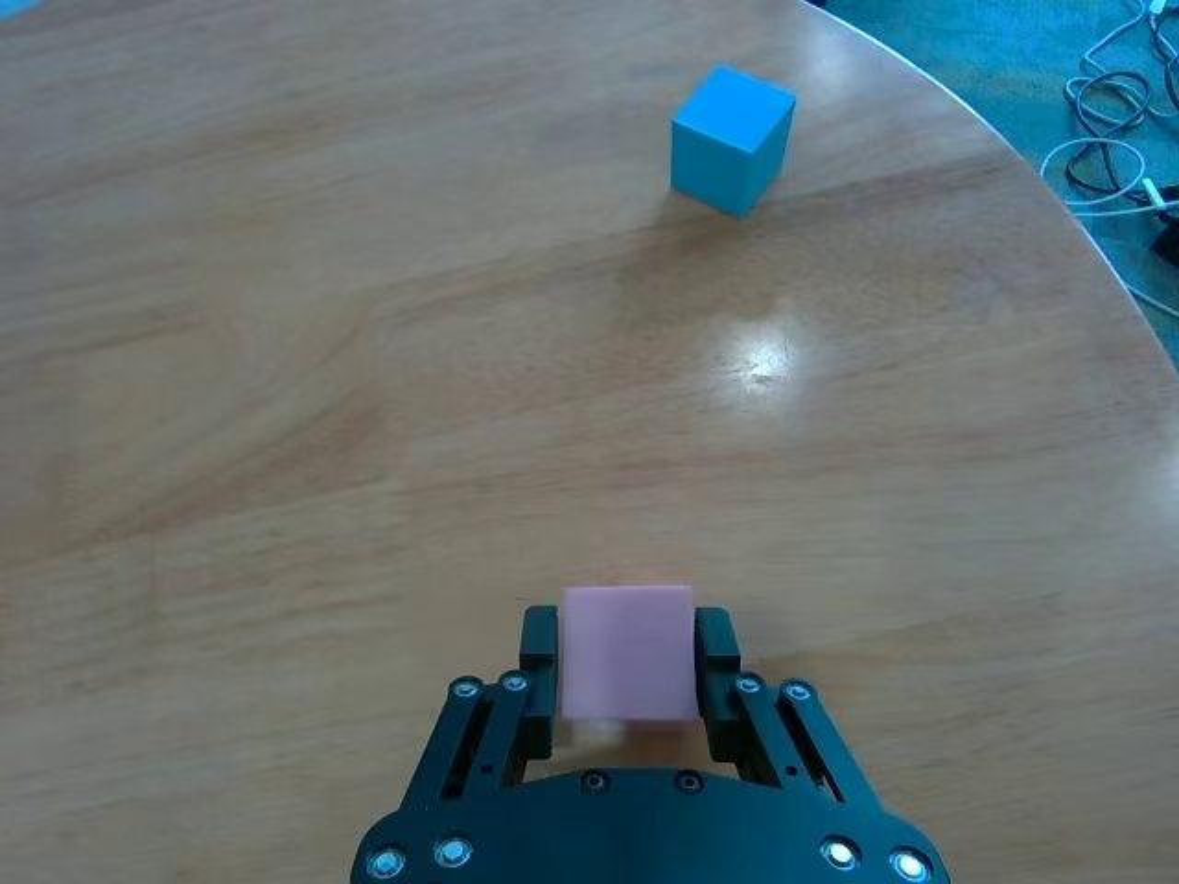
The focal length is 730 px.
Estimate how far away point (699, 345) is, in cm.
23.4
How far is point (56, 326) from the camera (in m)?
0.262
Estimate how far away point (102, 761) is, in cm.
19.5
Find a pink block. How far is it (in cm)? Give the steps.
Pixel: (629, 662)
Edge pixels: (629, 586), (629, 721)
Span in pixels = 721 − 586 = 135 px
Real span ≈ 3.0 cm
Depth = focal length × real span / span in pixels = 730 × 3.0 / 135 = 16.2 cm
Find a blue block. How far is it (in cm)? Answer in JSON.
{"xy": [730, 129], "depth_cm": 23.2}
